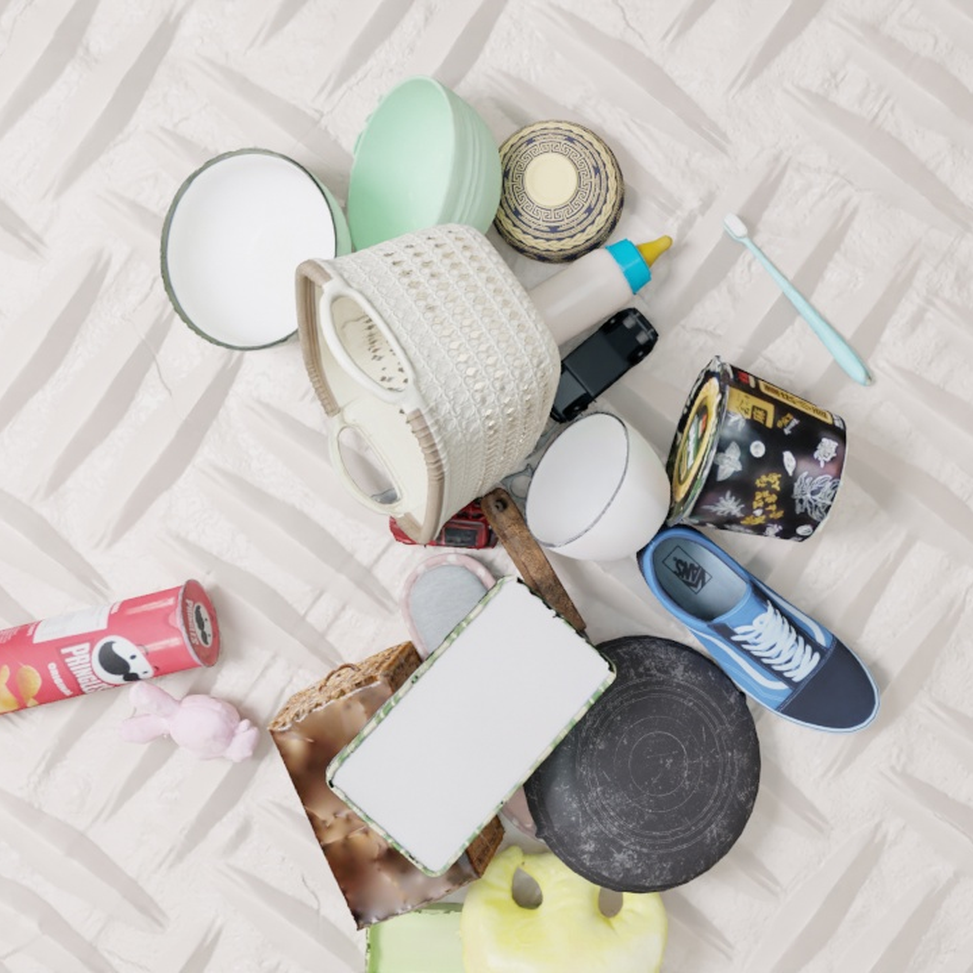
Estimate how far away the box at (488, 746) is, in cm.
90.9
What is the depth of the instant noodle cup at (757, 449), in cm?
96.0
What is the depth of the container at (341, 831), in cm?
98.3
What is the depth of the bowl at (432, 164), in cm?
95.5
